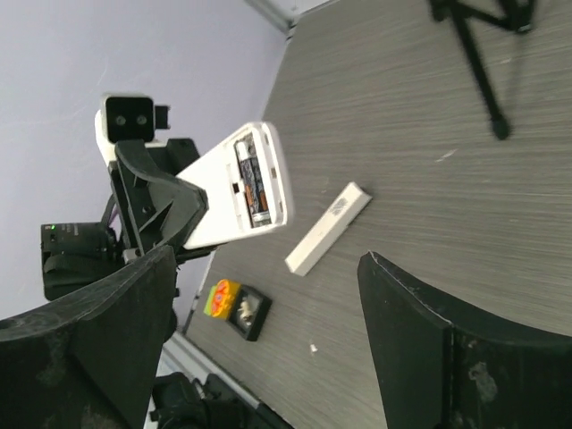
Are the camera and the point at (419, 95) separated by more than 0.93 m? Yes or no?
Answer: No
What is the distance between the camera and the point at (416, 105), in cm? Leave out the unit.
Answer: 52.0
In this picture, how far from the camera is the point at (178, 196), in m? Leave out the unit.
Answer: 0.246
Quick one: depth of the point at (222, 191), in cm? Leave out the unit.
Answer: 20.8
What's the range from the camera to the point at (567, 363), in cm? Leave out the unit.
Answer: 4.7
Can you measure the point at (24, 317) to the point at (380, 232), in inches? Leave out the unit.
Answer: 17.6
